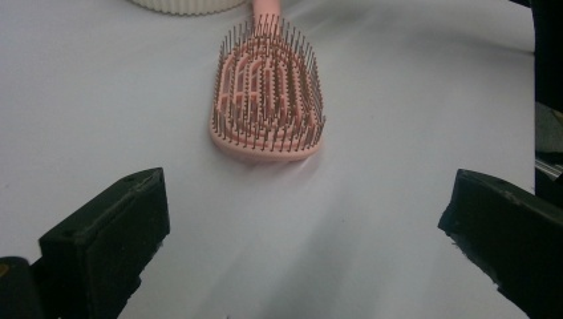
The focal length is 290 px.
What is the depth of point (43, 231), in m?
0.132
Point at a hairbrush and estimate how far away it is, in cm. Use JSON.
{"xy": [268, 93], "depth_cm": 19.8}
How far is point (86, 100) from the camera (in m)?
0.186
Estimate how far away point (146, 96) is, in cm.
19.6
